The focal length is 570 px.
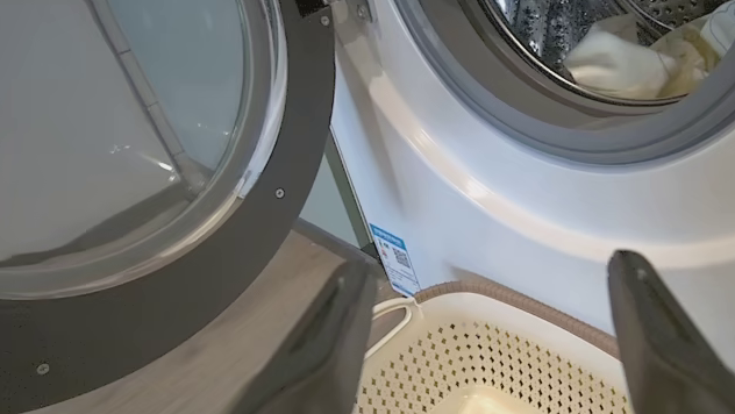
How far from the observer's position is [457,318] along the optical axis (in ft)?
1.933

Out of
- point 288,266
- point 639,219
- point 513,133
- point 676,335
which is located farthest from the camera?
point 288,266

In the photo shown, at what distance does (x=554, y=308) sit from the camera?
20.00 inches

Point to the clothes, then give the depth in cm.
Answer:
(646,54), 44.8 cm

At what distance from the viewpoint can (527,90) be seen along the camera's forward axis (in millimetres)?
444

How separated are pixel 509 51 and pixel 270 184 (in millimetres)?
230

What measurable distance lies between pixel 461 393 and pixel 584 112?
0.361m

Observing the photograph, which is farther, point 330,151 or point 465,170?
point 330,151

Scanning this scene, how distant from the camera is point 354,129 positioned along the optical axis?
0.614 meters

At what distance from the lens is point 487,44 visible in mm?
467

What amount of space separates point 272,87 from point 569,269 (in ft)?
0.929

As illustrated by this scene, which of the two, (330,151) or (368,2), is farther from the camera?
(330,151)

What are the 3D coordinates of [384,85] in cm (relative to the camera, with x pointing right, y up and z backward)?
(1.5, 11.2, -53.2)

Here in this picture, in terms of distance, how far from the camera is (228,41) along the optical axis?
1.513ft

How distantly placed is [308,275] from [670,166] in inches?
26.45

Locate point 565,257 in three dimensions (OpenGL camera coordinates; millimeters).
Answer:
(162, -42, -451)

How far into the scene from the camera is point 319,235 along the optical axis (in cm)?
101.5

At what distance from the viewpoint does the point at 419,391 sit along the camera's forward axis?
0.612 metres
